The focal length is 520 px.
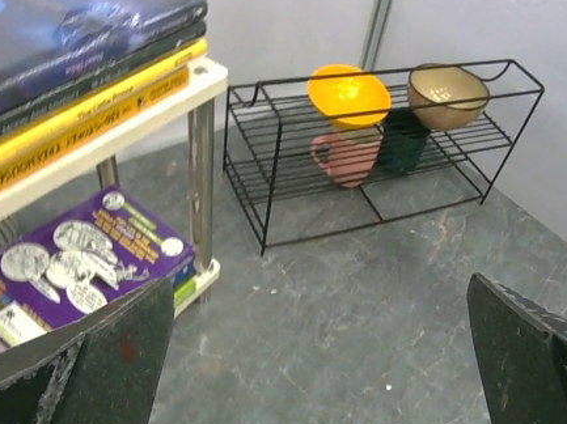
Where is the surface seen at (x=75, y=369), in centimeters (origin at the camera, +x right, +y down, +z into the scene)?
(-3.7, 2.8, 9.4)

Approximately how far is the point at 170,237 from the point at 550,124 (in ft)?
2.251

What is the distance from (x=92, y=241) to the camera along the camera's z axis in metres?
0.556

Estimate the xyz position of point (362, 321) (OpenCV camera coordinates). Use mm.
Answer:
(110, 153, 708)

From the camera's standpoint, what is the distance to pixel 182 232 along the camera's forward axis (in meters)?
0.783

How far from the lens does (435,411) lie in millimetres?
626

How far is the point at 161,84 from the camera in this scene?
0.409m

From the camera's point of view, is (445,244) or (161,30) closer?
(161,30)

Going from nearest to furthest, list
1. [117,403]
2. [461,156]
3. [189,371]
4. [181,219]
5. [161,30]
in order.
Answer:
[117,403] < [161,30] < [189,371] < [181,219] < [461,156]

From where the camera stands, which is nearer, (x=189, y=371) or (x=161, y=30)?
(x=161, y=30)

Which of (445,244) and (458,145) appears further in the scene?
(458,145)

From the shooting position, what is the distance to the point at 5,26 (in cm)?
32.8

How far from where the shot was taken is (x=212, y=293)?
0.714m

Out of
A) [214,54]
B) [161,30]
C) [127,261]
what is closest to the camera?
[161,30]

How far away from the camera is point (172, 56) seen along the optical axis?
0.402 meters

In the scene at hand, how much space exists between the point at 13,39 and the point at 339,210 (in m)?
0.601

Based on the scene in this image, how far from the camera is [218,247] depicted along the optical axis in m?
0.771

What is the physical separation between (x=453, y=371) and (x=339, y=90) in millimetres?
432

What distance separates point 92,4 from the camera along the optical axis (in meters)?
0.360

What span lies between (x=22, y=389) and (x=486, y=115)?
3.319ft

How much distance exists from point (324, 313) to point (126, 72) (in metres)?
0.450

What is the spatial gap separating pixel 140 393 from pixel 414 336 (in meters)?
0.627

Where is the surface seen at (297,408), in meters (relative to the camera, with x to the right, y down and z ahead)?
(0.018, 0.237, 0.612)
